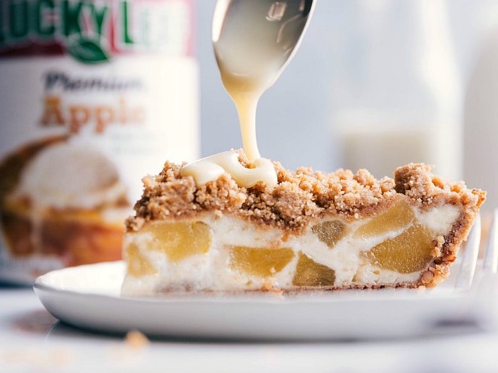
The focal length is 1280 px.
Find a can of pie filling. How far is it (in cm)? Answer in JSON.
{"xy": [73, 104], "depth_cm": 46.3}
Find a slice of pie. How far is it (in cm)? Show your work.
Position in the image: (295, 232)
Opposite edges: (125, 237), (473, 220)
Size in pixels = sqrt((473 - 125)^2 + (237 - 220)^2) = 348 px
Real size: about 10.2 cm
Depth = focal length * real size / size in pixels = 1280 * 10.2 / 348 = 37.5 cm
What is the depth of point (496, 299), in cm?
33.7
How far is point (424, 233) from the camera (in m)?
0.378
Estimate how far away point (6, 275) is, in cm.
46.8
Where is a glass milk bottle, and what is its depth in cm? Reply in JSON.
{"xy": [401, 78], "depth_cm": 56.8}
